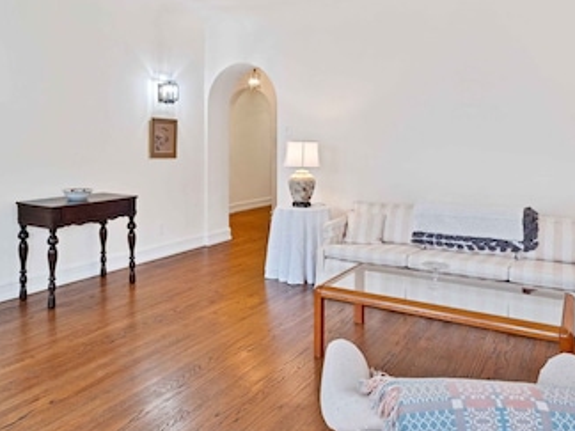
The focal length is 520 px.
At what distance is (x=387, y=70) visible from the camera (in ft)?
16.3

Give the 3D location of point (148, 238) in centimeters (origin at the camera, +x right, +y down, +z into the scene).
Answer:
(-146, 23, 546)

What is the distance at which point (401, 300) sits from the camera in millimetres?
3011

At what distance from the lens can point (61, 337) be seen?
3.36 metres

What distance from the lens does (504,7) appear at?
439 centimetres

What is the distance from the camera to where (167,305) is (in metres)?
4.03

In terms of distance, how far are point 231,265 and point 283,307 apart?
1420 millimetres

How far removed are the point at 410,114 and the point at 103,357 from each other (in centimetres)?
338

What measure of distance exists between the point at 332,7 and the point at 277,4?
559mm

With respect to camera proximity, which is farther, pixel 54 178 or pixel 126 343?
pixel 54 178

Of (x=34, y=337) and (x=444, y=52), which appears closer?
(x=34, y=337)

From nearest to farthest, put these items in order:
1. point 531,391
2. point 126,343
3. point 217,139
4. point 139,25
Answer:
point 531,391 → point 126,343 → point 139,25 → point 217,139

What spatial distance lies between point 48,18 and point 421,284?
3644 millimetres

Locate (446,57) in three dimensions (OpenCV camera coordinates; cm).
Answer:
(144, -144, 468)

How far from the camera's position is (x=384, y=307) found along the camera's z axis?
2950 mm

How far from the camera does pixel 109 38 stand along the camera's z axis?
477cm

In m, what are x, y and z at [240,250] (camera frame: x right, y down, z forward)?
(-0.55, 0.39, 6.06)

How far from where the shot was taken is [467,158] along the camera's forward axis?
4.72m

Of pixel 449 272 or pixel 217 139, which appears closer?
pixel 449 272

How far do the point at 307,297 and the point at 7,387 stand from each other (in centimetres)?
230

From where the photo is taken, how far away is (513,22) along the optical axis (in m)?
4.38

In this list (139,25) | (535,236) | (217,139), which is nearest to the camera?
(535,236)

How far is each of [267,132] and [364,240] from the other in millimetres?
5657
